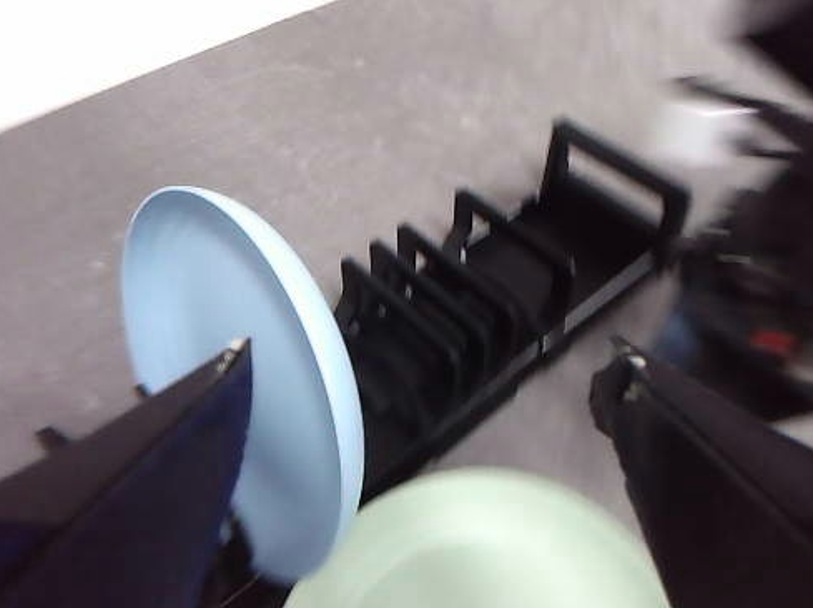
How far are the pincers' tips from the green plate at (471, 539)?
Options: 0.615 metres | 0.174 metres | 0.327 metres
0.327 metres
